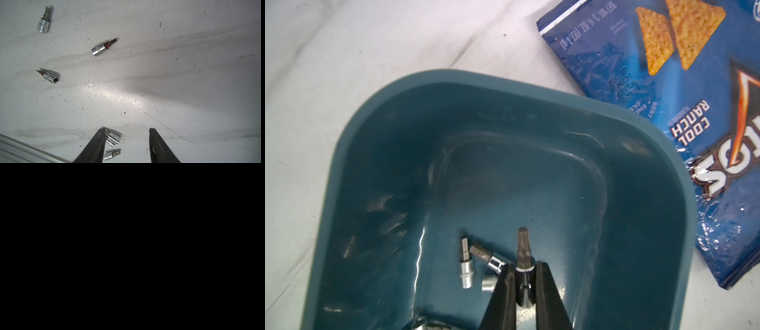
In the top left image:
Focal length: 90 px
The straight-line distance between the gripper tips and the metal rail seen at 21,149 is 11.7 in.
